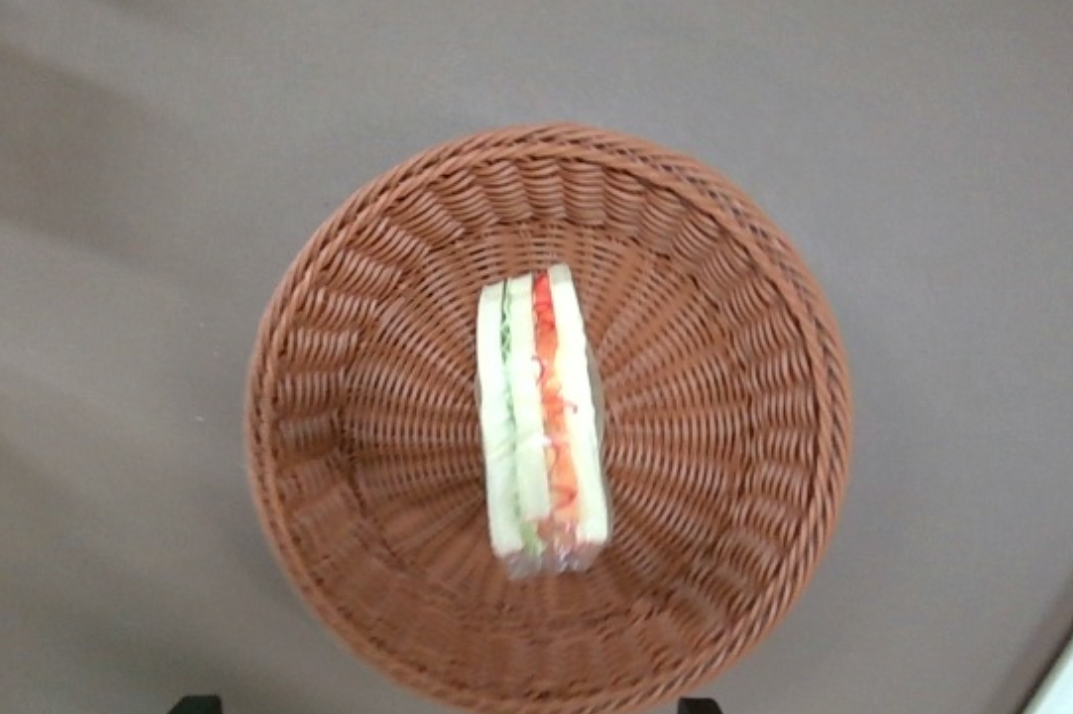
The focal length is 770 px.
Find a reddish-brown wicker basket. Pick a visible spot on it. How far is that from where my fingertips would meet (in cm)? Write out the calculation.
Where the fingertips would meet: at (456, 709), depth ~ 16.3 cm
Reddish-brown wicker basket: at (713, 334), depth ~ 39.6 cm
Forward = object depth - fingertip depth = 39.6 - 16.3 = 23.3 cm
Right of the fingertips ~ 11.5 cm
Down from the fingertips ~ -11.9 cm
Distance = sqrt(forward**2 + right**2 + down**2) = sqrt(23.3**2 + 11.5**2 + (-11.9)**2) = 28.6 cm
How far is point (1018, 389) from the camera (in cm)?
40.6
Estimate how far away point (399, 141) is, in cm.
40.4
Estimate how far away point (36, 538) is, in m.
0.458
